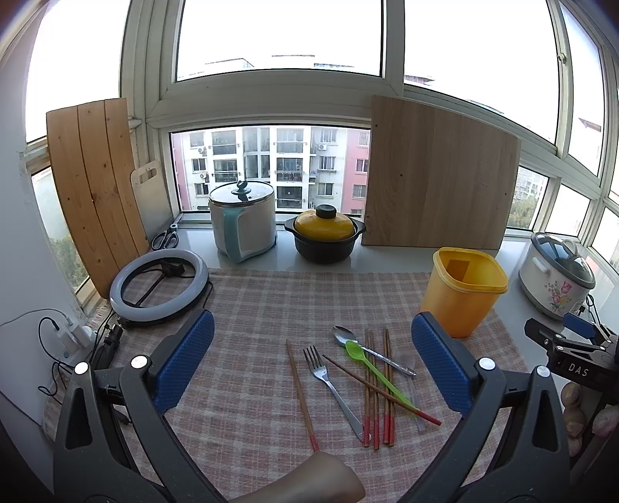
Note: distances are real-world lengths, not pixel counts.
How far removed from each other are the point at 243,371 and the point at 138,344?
0.702ft

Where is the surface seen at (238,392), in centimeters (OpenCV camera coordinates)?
(-10.7, 21.9, 29.2)

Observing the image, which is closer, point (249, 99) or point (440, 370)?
point (440, 370)

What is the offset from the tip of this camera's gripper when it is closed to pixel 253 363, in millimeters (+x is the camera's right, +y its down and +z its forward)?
(-91, 156, 208)

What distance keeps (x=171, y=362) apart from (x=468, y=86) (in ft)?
3.044

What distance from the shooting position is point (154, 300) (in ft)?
1.391

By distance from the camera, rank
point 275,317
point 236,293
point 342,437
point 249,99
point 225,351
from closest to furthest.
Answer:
point 342,437, point 225,351, point 275,317, point 236,293, point 249,99

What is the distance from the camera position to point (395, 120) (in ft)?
1.699

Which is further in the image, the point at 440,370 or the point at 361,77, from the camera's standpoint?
the point at 361,77

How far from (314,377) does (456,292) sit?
25.5 centimetres

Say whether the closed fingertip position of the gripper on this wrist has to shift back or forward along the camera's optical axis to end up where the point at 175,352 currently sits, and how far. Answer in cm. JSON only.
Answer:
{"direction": "back", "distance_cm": 5.7}

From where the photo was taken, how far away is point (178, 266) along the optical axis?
49.8 centimetres

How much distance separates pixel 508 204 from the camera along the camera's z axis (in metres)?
0.601

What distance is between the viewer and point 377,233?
25.49 inches

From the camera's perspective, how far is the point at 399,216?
626 mm

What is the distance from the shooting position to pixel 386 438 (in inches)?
8.98

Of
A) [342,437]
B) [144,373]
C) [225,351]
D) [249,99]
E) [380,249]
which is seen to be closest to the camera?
[144,373]

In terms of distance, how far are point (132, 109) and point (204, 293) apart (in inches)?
22.62

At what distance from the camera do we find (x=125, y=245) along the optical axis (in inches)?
18.73

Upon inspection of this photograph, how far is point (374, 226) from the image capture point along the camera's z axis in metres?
0.639

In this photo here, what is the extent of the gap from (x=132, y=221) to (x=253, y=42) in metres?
0.584

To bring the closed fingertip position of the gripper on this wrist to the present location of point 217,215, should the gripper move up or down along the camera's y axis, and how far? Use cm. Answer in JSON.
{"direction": "up", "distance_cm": 10.2}

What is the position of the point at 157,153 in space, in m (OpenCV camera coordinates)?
(-0.469, -0.279, 0.581)

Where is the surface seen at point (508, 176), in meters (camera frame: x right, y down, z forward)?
(0.651, -0.224, 0.561)

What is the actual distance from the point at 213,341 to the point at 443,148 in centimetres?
70.6

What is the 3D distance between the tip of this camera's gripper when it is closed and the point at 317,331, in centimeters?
29.8

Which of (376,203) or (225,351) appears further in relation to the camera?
(376,203)
